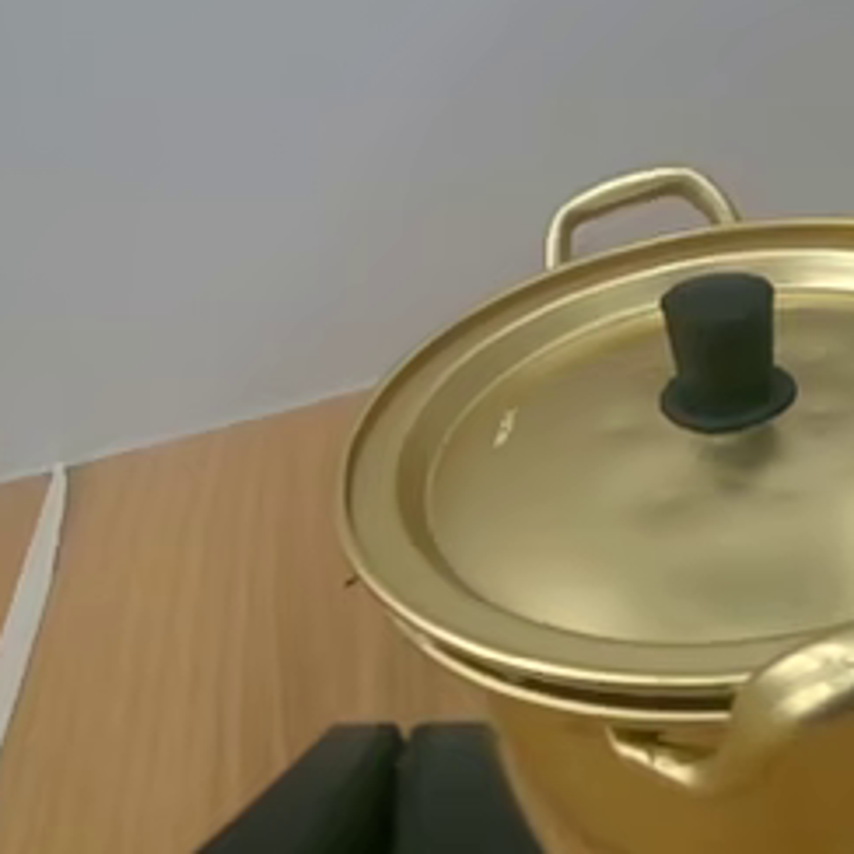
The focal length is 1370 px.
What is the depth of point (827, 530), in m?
0.252
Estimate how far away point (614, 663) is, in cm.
23.5
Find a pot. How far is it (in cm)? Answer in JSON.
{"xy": [824, 785], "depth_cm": 24.4}
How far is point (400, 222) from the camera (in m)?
0.472
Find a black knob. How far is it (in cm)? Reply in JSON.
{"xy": [726, 351], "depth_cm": 27.0}
